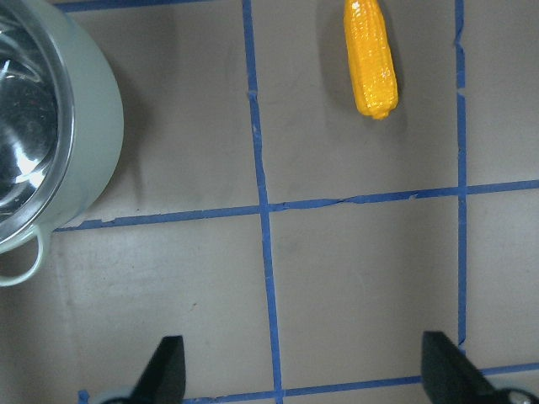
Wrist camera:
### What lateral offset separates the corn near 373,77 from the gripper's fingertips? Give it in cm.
For the corn near 373,77: 9.3cm to the right.

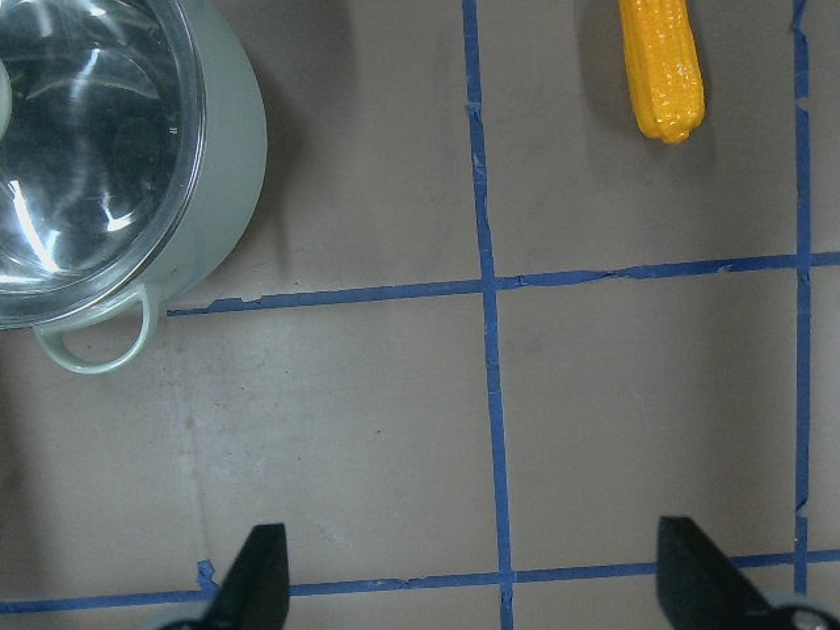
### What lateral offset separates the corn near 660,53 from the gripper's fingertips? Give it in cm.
For the corn near 660,53: 14.5cm to the right.

